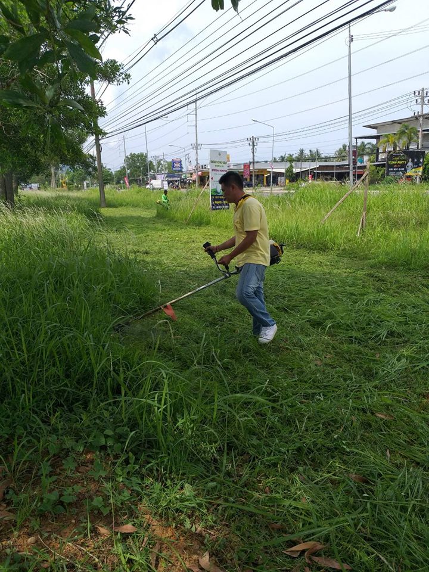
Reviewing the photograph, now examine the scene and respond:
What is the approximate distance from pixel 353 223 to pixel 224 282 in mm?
4432

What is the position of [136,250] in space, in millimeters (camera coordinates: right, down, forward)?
(-1640, -742, 8102)

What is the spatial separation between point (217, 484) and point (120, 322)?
2.00 meters

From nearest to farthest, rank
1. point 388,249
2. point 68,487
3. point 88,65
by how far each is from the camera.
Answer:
1. point 88,65
2. point 68,487
3. point 388,249

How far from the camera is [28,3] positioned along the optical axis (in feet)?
4.46

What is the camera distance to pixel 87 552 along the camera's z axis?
5.24ft

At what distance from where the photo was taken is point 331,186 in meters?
11.6

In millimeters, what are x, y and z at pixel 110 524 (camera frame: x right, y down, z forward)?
(-465, 1063, 1729)

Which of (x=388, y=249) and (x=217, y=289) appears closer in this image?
(x=217, y=289)

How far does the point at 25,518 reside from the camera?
171 centimetres

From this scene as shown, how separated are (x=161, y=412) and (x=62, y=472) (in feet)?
1.92

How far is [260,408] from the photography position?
253cm

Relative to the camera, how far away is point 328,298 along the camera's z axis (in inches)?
192

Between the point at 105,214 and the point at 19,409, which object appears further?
the point at 105,214

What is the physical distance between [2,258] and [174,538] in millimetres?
3618

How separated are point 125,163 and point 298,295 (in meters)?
63.3

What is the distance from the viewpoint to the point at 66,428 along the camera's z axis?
7.33 feet

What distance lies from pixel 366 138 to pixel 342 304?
2018 inches

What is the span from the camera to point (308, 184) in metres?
12.4

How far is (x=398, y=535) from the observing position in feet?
5.53

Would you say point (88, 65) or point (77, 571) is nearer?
point (88, 65)

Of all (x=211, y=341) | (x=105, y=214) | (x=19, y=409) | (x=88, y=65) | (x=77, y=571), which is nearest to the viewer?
(x=88, y=65)

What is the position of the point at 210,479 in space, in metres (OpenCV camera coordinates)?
(-0.02, 1.00, 2.00)
